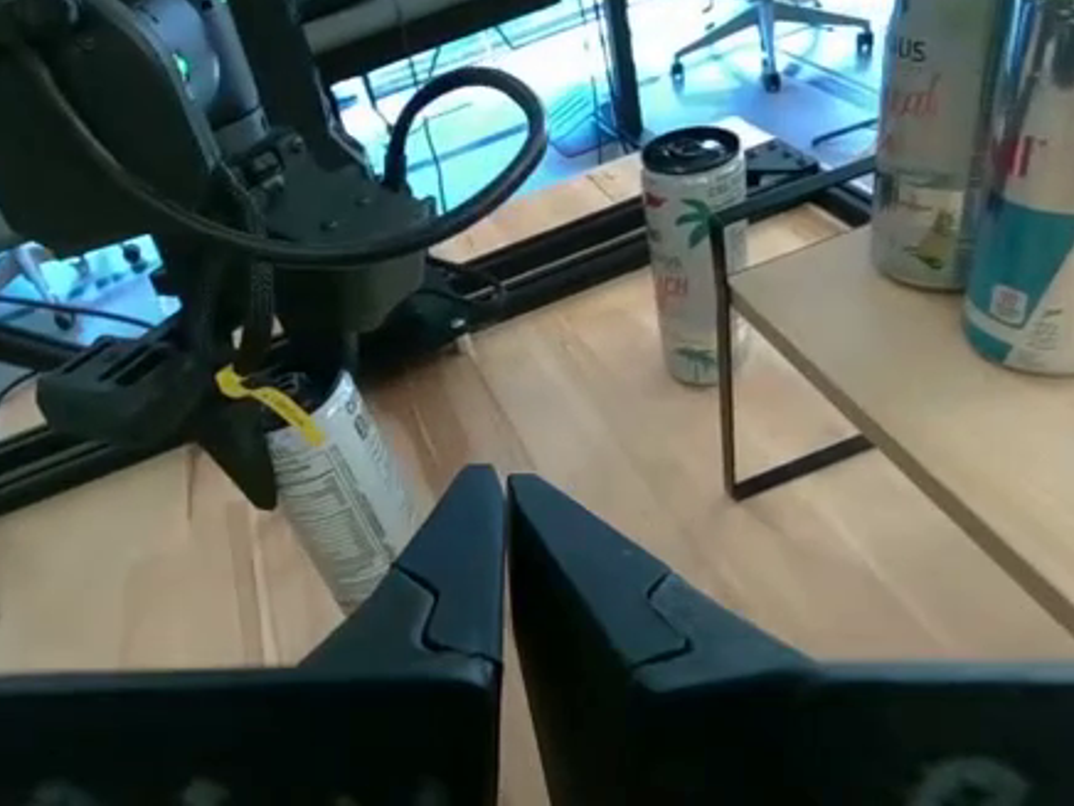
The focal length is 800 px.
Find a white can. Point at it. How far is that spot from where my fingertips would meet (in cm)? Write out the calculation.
Where the fingertips would meet: pixel (522, 497), depth ≈ 10.9 cm
White can: pixel (338, 476), depth ≈ 35.0 cm
Forward = object depth − fingertip depth = 35.0 − 10.9 = 24.1 cm
Right of the fingertips ≈ -5.7 cm
Down from the fingertips ≈ 3.2 cm
Total distance = √(forward² + right² + down²) = √(24.1² + (-5.7)² + 3.2²) = 25.0 cm
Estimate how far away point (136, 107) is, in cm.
20.3
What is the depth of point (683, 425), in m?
0.502
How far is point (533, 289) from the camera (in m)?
0.640
